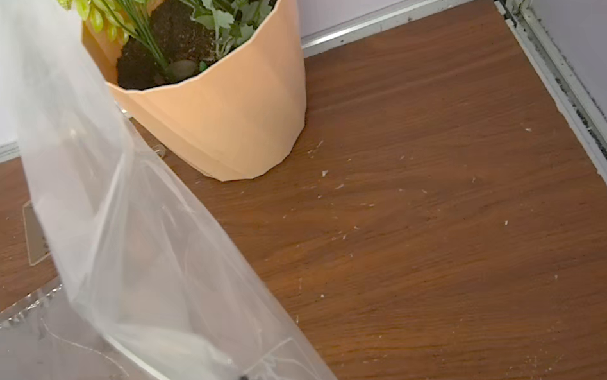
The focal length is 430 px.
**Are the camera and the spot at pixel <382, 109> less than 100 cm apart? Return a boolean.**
True

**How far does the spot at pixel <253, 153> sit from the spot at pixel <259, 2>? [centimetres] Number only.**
14.4

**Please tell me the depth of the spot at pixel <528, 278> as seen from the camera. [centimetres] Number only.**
41.3

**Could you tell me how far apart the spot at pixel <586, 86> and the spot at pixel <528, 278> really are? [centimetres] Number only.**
21.6

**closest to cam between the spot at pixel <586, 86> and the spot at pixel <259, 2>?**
spot at pixel <259, 2>

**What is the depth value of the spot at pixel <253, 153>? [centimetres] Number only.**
45.5

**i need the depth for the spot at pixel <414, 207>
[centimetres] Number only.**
45.8

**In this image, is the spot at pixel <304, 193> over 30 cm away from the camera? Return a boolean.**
True

